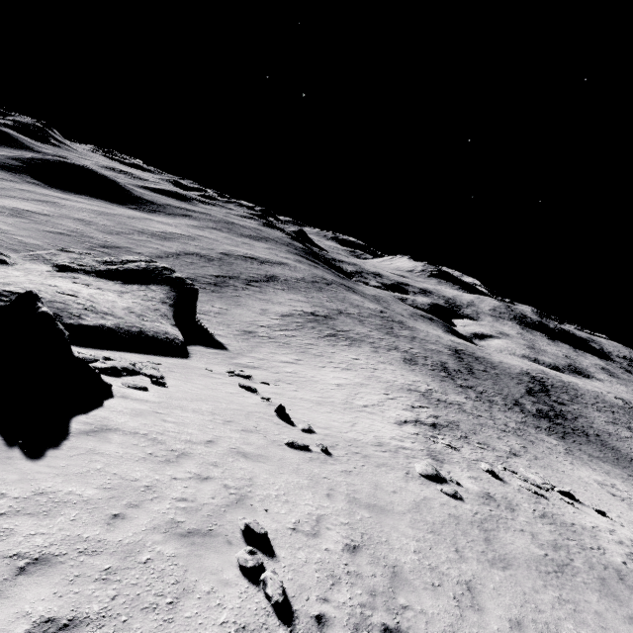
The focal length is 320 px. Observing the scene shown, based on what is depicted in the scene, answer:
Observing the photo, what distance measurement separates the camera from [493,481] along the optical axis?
57.2 ft

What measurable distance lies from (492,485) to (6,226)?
6664 centimetres

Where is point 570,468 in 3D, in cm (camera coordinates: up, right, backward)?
(-1354, 2262, -2822)

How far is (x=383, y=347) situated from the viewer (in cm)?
5072

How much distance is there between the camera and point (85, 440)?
7.69 meters

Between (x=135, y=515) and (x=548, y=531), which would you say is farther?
(x=548, y=531)

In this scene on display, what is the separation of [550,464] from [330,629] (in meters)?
29.8

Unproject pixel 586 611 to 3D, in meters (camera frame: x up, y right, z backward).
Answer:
(-8.33, 7.60, -8.93)

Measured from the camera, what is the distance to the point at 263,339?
38.8m

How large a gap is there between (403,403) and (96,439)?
24902 millimetres

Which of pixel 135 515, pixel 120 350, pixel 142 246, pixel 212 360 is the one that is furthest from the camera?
pixel 142 246

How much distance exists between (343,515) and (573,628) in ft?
20.5

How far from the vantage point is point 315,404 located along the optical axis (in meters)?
20.9

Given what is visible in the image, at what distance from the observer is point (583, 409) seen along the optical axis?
59.1 metres

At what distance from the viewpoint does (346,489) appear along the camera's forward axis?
10.6 m

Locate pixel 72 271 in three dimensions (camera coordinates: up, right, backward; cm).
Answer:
(461, -2499, -3244)

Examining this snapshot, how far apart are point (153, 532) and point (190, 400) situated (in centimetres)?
842

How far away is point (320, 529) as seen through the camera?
8.02 meters

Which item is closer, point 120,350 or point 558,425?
point 120,350

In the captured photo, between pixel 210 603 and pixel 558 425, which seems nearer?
pixel 210 603

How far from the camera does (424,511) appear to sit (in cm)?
1116

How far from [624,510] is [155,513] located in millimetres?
29757

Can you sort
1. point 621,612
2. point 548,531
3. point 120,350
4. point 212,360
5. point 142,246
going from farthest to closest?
point 142,246 > point 212,360 > point 120,350 > point 548,531 > point 621,612
